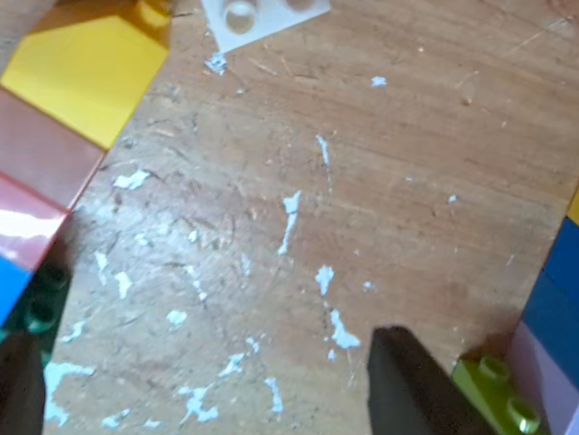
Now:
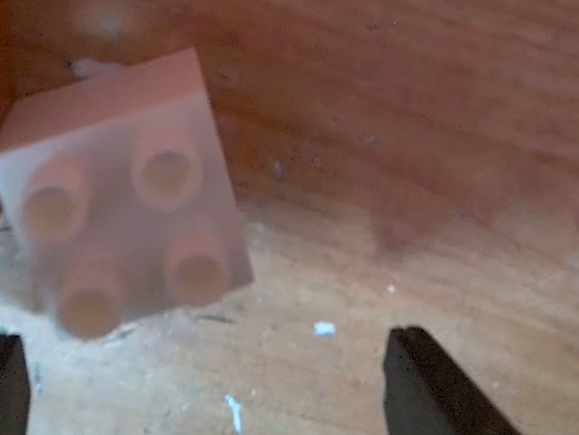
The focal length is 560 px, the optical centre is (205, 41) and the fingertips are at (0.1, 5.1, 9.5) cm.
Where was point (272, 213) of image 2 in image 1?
out of view
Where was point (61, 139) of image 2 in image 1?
out of view
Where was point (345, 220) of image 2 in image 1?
[384, 0]
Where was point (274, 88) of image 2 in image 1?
out of view
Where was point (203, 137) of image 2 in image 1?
out of view
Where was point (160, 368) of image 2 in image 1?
[272, 114]
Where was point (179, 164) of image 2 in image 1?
out of view
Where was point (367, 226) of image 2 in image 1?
[400, 4]
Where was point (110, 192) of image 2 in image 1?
out of view
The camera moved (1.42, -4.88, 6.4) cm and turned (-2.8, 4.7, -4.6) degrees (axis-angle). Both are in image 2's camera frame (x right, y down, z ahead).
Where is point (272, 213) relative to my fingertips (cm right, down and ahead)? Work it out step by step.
Same point in image 1: out of view, so can't triangulate
Depth by eye ≈ 10.7 cm
Right of the camera ≈ 1.3 cm
Down from the camera ≈ 3.1 cm
From the fingertips = (right, down, depth) - fingertips = (1.3, 3.1, 10.7) - (0.1, 5.1, 9.5) = (1.2, -2.0, 1.2) cm
Between the fingers? no
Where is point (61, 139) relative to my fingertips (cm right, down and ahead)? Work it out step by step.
Same point in image 1: out of view, so can't triangulate
Depth by eye ≈ 7.8 cm
Right of the camera = (x - centre x) · depth / focal length = (61 - 205) · 7.8 / 560 = -2.0 cm
Down from the camera = (y - centre y) · depth / focal length = (139 - 41) · 7.8 / 560 = 1.4 cm
From the fingertips = (right, down, depth) - fingertips = (-2.0, 1.4, 7.8) - (0.1, 5.1, 9.5) = (-2.1, -3.7, -1.7) cm
Between the fingers? no
